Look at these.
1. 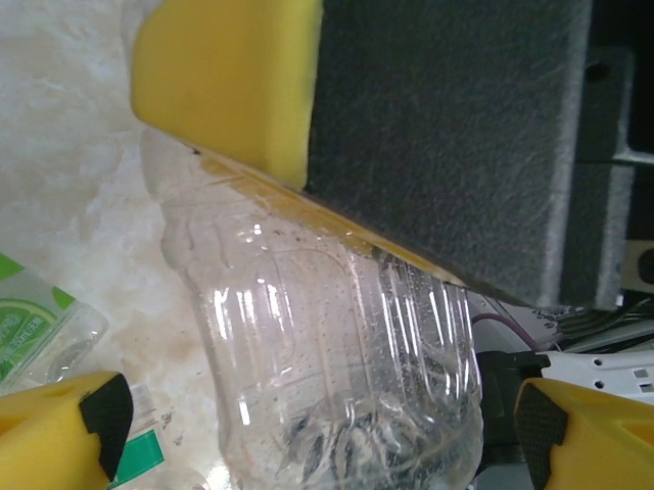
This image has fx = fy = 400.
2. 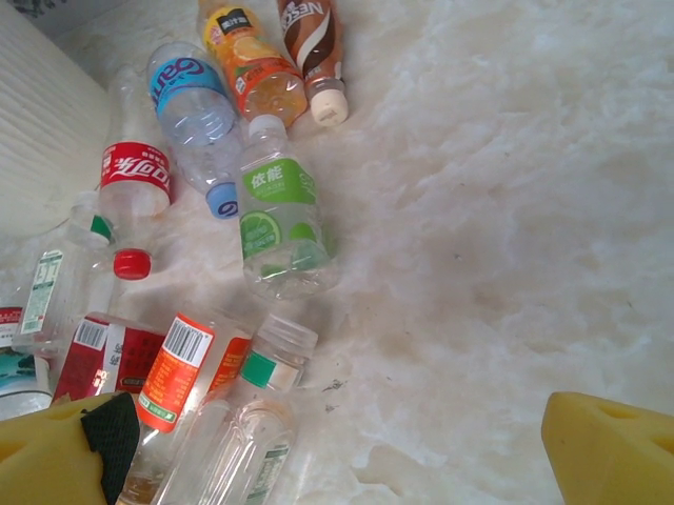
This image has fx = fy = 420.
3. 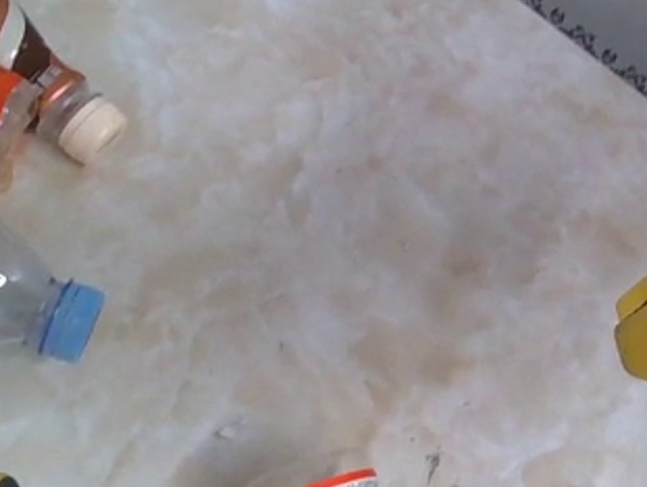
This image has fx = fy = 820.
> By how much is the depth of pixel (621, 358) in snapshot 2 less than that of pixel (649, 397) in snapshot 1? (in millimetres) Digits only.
48
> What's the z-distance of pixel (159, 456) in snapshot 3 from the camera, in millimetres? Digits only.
363
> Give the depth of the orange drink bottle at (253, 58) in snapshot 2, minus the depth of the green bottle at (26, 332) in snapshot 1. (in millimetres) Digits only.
159
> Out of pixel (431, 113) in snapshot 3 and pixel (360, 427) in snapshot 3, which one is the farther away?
pixel (431, 113) in snapshot 3
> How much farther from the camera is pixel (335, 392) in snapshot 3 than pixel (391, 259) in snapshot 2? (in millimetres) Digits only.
89
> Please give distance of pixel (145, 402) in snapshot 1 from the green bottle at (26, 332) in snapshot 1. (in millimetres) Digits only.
76
